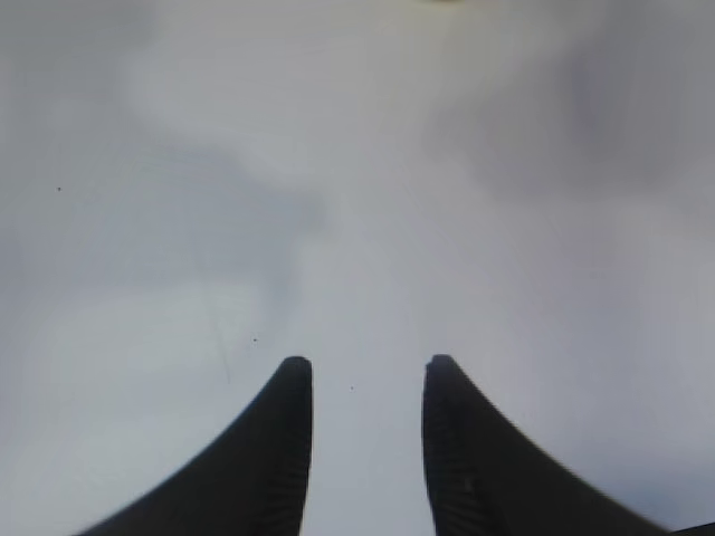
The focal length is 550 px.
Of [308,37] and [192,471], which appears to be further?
[308,37]

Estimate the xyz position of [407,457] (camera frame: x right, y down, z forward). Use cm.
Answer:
(2.4, 10.2, 27.1)

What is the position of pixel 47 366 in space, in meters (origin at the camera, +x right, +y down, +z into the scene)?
(-0.146, 0.055, 0.261)

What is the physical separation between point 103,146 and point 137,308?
0.255 ft

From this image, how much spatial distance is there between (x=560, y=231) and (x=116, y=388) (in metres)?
0.23

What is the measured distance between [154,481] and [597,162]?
0.26 metres

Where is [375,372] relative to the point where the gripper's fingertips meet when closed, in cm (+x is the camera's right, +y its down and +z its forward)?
(0.7, 2.8, 14.9)

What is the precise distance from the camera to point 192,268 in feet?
0.86

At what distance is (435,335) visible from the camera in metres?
0.27

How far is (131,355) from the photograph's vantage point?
26.3cm

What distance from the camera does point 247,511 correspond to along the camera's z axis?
0.07m

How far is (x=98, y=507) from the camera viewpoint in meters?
0.26

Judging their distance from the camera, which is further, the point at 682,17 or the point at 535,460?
the point at 682,17

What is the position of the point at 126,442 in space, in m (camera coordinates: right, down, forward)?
(-0.110, 0.092, 0.264)

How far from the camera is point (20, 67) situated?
0.843 ft

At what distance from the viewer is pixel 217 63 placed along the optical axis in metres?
0.26

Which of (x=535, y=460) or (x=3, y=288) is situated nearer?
(x=535, y=460)

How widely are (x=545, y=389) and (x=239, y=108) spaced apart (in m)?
0.20

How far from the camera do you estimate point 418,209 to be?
0.27 m

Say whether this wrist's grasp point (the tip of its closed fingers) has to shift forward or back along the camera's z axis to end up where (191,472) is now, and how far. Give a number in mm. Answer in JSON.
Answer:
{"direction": "back", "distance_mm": 45}

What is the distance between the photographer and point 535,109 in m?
0.27

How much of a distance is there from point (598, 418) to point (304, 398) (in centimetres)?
22.4

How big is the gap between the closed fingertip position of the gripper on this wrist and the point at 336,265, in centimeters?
14.9

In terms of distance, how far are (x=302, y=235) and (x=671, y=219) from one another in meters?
0.18

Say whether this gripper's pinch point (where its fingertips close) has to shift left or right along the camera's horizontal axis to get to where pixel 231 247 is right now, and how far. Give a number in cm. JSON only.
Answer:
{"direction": "left", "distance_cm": 6.3}
